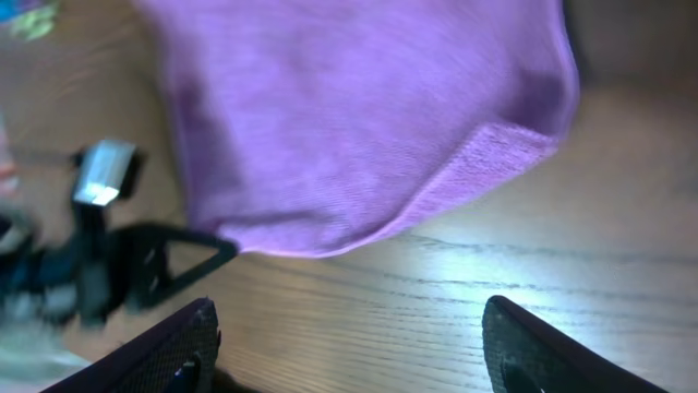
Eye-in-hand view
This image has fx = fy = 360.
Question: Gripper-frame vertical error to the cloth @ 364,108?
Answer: up: 1.2 in

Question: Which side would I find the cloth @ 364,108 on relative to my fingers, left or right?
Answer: right

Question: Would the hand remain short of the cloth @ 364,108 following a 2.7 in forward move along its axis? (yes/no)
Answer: yes

